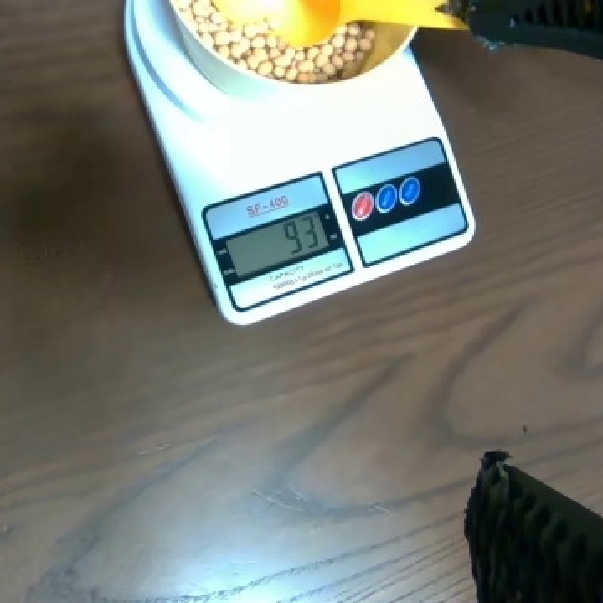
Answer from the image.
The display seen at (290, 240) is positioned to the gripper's right.
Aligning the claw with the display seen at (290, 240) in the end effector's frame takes 0.029 metres to the right and 0.023 metres down.
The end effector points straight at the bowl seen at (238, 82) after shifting 0.002 metres to the right and 0.054 metres up.
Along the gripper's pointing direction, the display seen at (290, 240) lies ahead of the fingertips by 0.195 metres.
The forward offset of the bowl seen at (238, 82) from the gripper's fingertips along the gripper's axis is 0.181 metres.
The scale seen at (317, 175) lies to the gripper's right.
